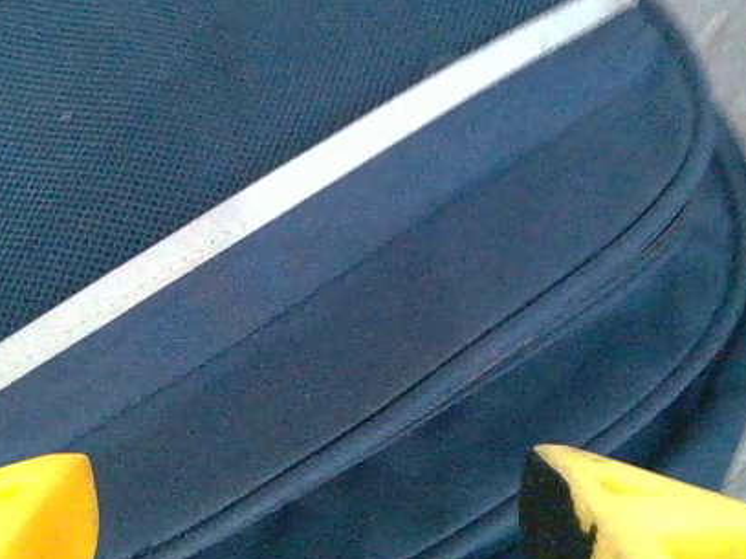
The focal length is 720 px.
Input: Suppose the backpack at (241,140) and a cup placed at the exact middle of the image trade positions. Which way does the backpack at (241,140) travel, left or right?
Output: right
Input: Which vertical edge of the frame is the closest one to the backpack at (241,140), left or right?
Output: left
